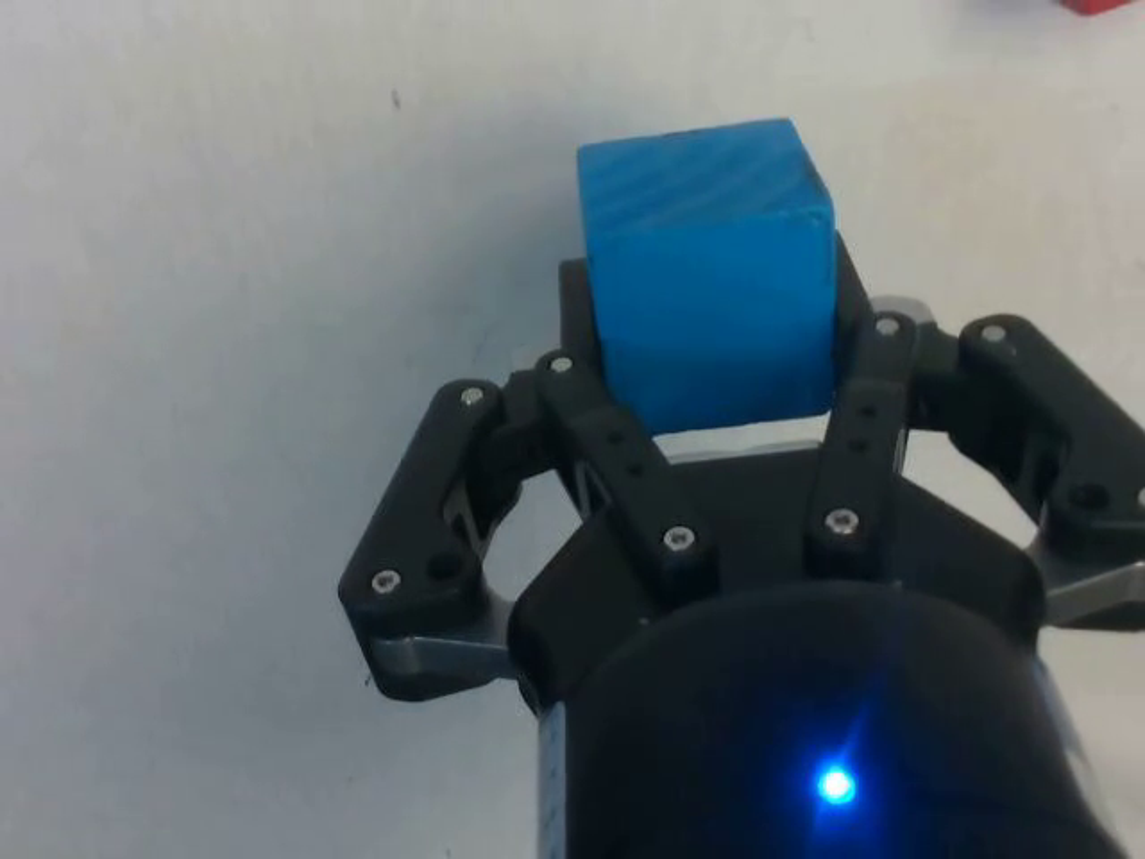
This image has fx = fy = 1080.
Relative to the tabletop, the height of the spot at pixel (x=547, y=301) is 0.0 inches.
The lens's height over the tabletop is 13.3 inches.
